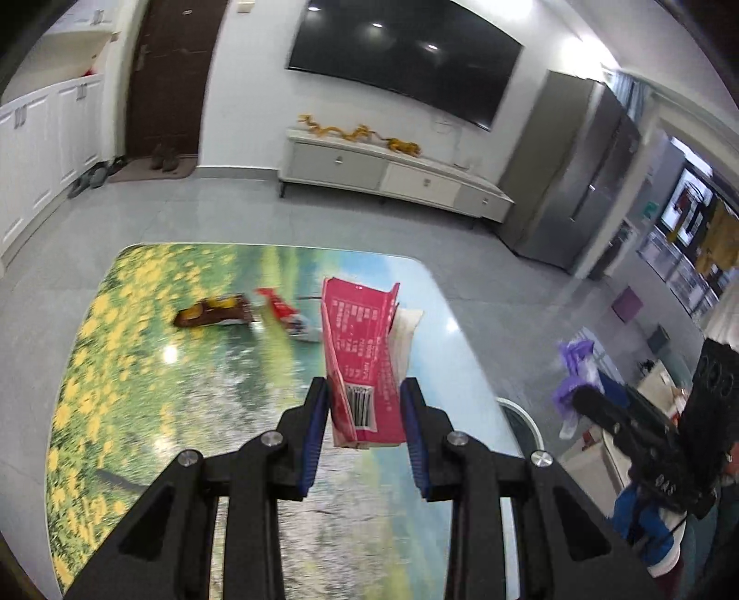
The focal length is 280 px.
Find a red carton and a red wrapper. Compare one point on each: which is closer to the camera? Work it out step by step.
Red carton: at (363, 365), depth ≈ 11.0 cm
Red wrapper: at (284, 314), depth ≈ 34.0 cm
Compare the depths: 11.0 < 34.0
Answer: red carton
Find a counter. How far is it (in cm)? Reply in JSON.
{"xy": [139, 369], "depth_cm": 24.6}
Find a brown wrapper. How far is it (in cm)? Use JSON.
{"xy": [213, 313], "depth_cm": 30.7}
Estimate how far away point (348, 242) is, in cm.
147.3
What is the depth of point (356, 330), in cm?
11.4
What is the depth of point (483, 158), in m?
2.035
